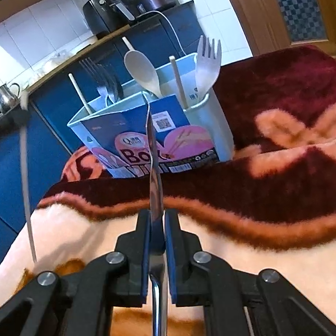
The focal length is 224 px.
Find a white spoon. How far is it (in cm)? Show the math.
Location: (141, 73)
Endpoints: (135, 81), (154, 67)
Apparent span = √((154 − 135)² + (81 − 67)²) = 24 px
Physical span ≈ 2.8 cm
Depth = focal length × physical span / apparent span = 224 × 2.8 / 24 = 26.1 cm
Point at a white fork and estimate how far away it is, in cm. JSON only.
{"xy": [208, 65], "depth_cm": 20.6}
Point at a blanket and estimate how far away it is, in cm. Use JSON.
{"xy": [319, 232], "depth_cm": 12.8}
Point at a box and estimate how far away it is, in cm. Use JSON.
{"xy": [209, 123], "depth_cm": 22.5}
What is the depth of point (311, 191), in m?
0.156
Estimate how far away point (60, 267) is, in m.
0.239
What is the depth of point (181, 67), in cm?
24.3
